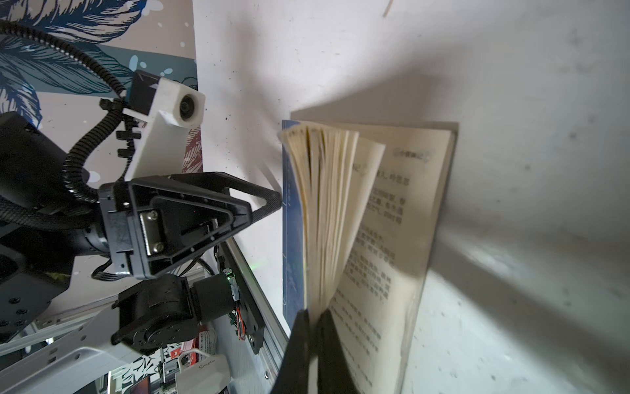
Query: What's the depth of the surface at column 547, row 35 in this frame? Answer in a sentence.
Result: The depth at the surface at column 547, row 35 is 6.3 centimetres.
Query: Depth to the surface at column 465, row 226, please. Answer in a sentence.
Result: The depth at the surface at column 465, row 226 is 8.9 centimetres.
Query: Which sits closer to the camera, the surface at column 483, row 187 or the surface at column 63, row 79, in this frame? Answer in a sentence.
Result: Of the two, the surface at column 483, row 187 and the surface at column 63, row 79, the one nearest the camera is the surface at column 483, row 187.
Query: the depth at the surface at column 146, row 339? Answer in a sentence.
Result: The surface at column 146, row 339 lies at roughly 27.5 centimetres from the camera.
